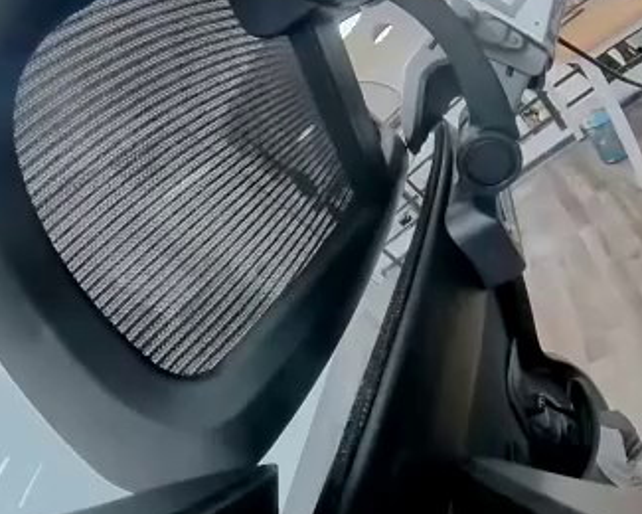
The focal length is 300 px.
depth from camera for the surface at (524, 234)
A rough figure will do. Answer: 1.43 m
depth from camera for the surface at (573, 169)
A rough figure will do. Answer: 1.41 m
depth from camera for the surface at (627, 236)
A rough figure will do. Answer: 0.85 m
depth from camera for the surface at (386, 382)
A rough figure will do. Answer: 0.09 m
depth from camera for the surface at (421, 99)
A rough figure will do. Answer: 0.27 m
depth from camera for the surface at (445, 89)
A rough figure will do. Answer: 0.27 m
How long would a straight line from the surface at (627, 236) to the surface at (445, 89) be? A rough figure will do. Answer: 1.25 m
